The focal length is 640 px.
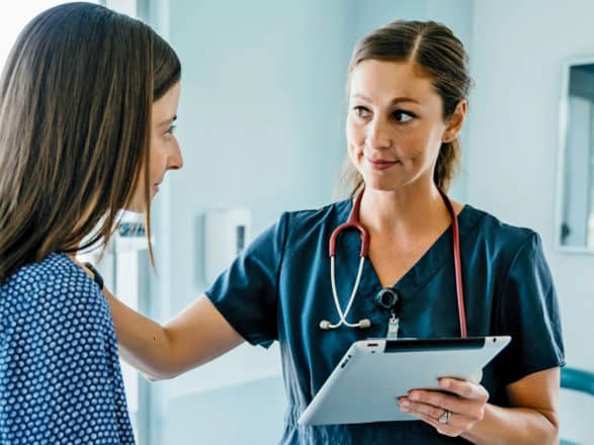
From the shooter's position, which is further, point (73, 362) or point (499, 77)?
point (499, 77)

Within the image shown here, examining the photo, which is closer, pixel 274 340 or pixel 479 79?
pixel 274 340

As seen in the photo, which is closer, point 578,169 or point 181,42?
point 181,42

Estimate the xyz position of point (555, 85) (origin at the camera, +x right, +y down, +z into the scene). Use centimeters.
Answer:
(86, -46, 212)

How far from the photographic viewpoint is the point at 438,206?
113 cm

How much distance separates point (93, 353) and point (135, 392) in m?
1.15

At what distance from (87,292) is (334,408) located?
0.43 meters

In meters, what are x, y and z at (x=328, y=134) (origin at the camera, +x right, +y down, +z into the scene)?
(0.11, -0.30, 2.19)

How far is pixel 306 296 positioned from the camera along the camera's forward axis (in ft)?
3.63

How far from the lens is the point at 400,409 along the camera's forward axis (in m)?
0.91

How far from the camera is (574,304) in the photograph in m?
2.08

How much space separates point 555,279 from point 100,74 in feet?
5.98

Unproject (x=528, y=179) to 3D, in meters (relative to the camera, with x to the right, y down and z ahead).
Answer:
(0.80, -0.15, 2.18)

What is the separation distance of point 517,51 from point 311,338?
156 centimetres

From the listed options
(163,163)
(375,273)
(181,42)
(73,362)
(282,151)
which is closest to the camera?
(73,362)

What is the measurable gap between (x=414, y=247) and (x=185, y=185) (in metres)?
0.79

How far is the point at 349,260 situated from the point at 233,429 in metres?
0.99

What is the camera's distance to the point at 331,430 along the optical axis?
1037 mm

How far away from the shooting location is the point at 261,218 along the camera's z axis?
195 cm

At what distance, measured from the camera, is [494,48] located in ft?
7.37

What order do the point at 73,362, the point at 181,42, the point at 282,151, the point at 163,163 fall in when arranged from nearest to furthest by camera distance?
the point at 73,362
the point at 163,163
the point at 181,42
the point at 282,151

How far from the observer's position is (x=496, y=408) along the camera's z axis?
0.95 metres

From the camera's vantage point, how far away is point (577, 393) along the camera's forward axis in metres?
2.08
